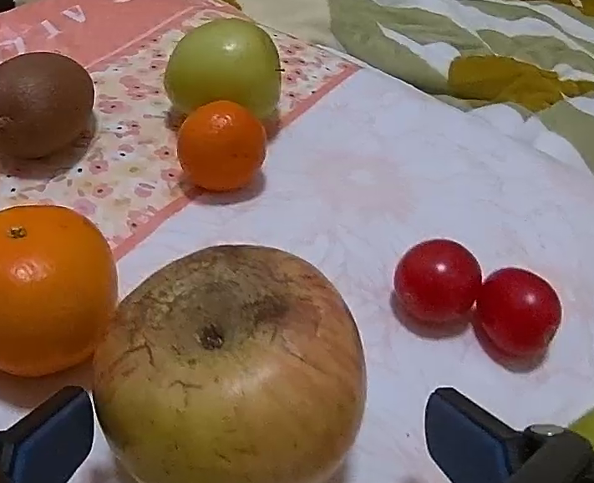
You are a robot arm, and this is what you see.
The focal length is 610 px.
<question>Tell me how far into the scene the spot at (94, 173) sits, measured from the camera. In cm, please. Digits only.</question>
<answer>26.1</answer>
<question>Camera distance of the big yellow-red apple at (231, 378)? In cm, please. Digits only.</question>
<answer>13.4</answer>
<question>From this vantage point, how far off is the spot at (440, 155)? In cm, please. Digits only.</question>
<answer>30.0</answer>
<question>Range to the spot at (528, 209)? In cm, please. Digits only.</question>
<answer>28.0</answer>
<question>What's the depth to the spot at (313, 104)? In cm, please. Digits only.</question>
<answer>31.7</answer>
<question>If I'm looking through this camera, how far away is the spot at (278, 105)? In cm, please. Digits only.</question>
<answer>31.2</answer>
